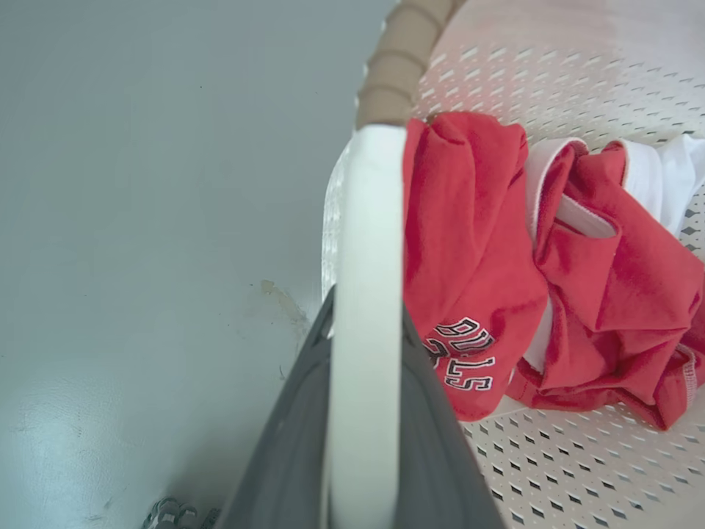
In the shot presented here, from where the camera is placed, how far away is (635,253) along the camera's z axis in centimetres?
17.6

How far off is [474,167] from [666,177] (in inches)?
5.07

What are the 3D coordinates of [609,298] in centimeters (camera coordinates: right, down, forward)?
(14.0, 1.8, 18.7)

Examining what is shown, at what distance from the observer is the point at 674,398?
0.201m

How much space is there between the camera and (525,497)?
170 millimetres

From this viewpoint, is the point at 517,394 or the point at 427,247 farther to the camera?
the point at 517,394

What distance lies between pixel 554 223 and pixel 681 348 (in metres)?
0.115

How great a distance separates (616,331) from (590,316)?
3.5cm

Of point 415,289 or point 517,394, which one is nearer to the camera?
point 415,289

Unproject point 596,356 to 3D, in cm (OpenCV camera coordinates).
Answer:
(14.7, 5.5, 20.6)

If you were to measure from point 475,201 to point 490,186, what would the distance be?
0.012 m

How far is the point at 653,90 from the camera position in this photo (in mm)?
167

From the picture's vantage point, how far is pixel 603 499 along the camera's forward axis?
0.167 meters

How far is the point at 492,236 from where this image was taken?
6.74 inches

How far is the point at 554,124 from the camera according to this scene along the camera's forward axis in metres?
0.188

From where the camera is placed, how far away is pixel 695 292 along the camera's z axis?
0.593ft

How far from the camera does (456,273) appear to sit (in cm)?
15.9

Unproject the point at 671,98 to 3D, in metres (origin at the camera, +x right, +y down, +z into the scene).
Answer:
(0.162, -0.085, 0.173)

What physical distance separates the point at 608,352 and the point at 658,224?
82 millimetres

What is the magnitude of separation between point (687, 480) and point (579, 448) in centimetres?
5.3
